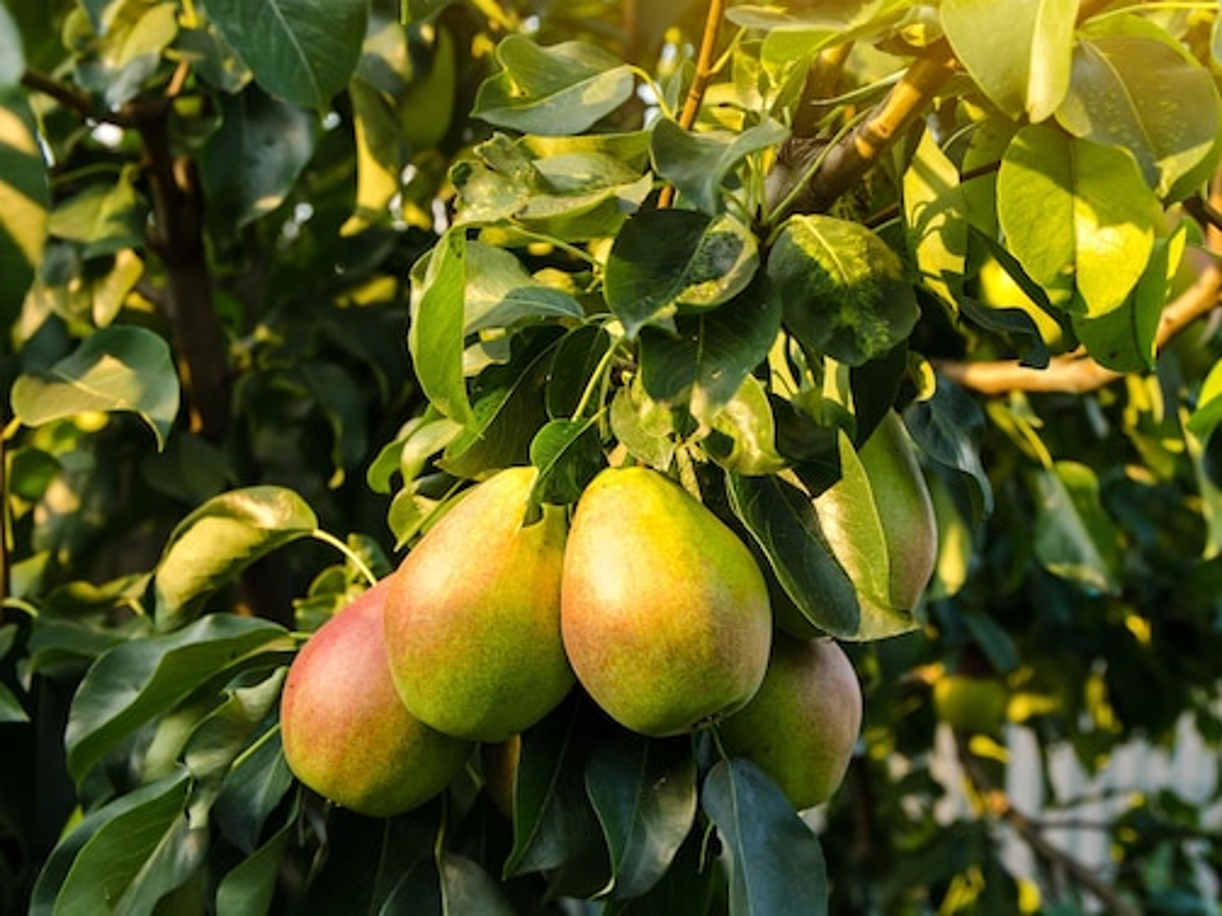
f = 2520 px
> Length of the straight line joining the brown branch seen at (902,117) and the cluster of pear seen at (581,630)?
~211 mm
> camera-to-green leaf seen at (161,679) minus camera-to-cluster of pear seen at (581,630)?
~155 mm
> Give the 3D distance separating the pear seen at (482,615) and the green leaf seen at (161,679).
~203 mm
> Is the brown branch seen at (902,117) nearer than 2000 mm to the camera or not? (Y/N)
Y
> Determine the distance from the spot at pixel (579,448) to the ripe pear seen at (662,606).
~65 mm
